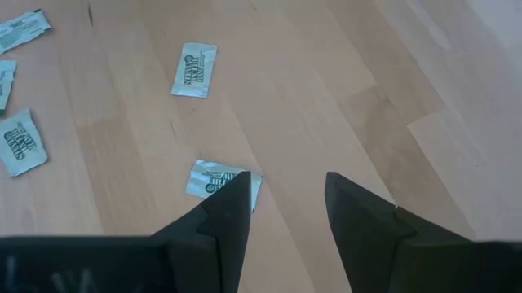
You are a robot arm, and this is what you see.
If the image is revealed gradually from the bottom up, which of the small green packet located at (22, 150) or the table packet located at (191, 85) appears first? the small green packet
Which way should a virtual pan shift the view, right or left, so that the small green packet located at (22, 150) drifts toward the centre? left
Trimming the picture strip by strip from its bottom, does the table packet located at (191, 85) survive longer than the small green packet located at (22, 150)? yes
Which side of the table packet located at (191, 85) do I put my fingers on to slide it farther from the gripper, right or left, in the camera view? right
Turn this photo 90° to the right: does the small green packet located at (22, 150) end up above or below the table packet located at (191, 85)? above
